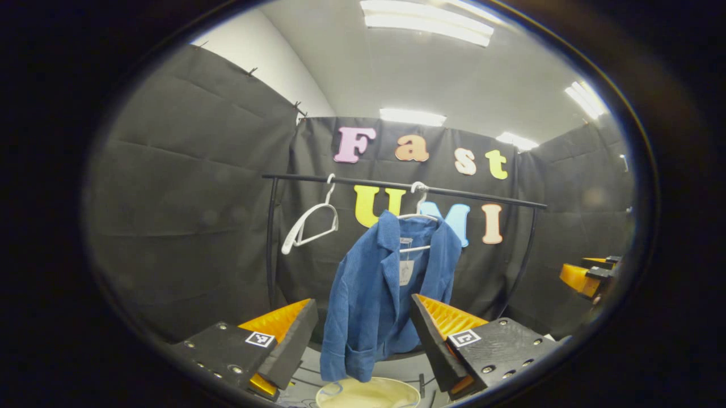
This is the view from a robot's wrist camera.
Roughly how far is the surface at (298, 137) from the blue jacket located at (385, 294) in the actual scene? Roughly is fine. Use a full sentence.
As the crow flies, the surface at (298, 137) to the blue jacket located at (385, 294) is 1.39 metres.

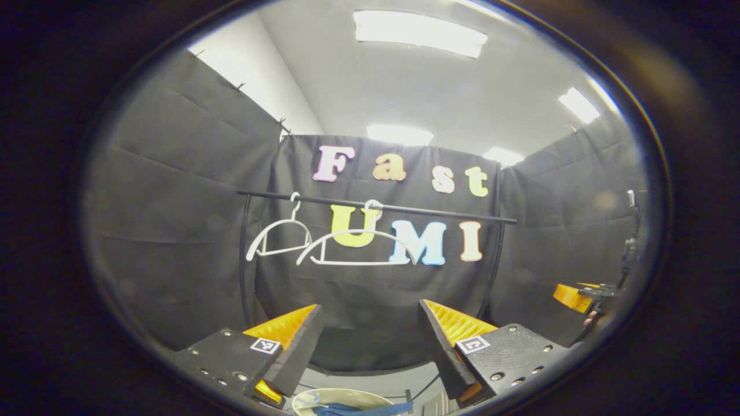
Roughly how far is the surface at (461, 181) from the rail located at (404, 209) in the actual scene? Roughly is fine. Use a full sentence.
As the crow flies, the surface at (461, 181) to the rail located at (404, 209) is 0.82 metres.

